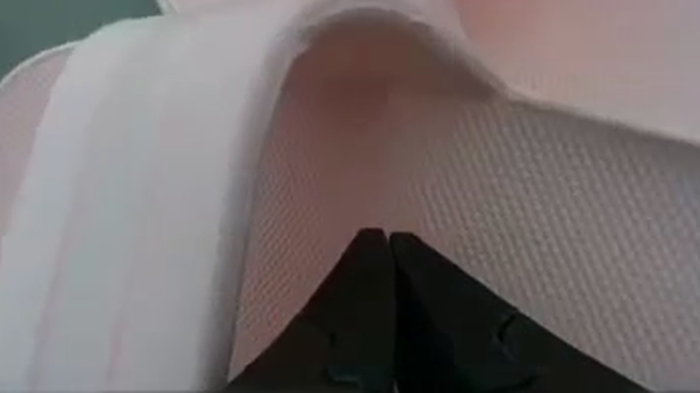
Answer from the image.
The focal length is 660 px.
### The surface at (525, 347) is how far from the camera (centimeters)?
Looks like 6.8 cm.

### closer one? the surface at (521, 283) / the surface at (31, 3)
Looks like the surface at (521, 283).

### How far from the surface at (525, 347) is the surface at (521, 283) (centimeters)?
4.3 cm or so.

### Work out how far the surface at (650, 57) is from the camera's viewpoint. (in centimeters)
Around 12.0 cm.

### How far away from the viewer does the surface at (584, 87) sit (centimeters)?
Maybe 11.8 cm.

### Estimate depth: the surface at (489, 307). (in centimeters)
That's 7.8 cm.

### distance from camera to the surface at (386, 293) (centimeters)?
Maybe 8.2 cm.

